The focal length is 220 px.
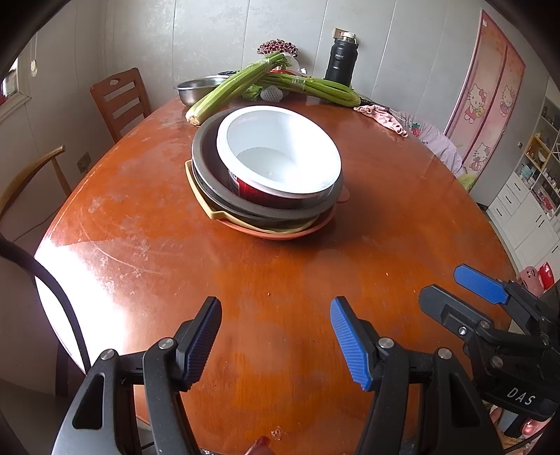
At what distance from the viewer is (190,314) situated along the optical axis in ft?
0.503

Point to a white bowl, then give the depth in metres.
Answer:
[280, 154], 0.218 metres

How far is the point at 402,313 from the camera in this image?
17.2cm

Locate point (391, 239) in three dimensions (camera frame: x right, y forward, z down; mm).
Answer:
(135, 230, -7)

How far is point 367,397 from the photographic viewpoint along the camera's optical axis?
124 mm

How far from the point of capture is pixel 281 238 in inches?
6.85

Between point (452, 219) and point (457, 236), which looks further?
point (452, 219)

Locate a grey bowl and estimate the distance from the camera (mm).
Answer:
(206,154), 161 mm

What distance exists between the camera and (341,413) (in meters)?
0.116

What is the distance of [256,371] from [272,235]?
106mm

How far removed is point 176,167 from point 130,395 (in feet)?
0.954

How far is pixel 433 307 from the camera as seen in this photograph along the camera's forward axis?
0.099 meters

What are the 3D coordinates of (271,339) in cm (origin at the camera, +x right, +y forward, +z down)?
(-0.4, 15.0, 7.1)

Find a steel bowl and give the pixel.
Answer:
(196, 87)

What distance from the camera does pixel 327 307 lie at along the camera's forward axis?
17.1cm

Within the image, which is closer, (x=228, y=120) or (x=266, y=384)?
(x=266, y=384)

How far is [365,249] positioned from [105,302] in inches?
10.37

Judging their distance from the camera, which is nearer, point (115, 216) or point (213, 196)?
point (213, 196)

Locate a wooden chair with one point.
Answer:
[119, 98]

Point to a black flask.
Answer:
[339,57]

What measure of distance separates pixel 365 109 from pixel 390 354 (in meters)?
0.715

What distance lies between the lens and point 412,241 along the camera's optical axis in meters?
0.232

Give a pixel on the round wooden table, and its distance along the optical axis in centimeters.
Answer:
[157, 252], 18.4 centimeters
